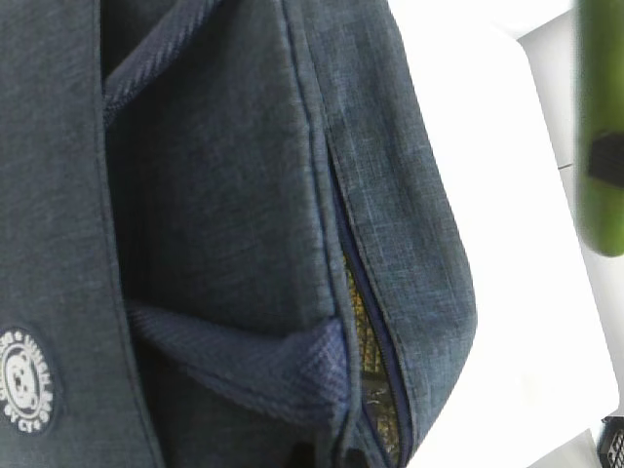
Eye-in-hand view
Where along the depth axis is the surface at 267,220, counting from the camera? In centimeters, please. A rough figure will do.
13
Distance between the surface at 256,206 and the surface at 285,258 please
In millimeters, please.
17
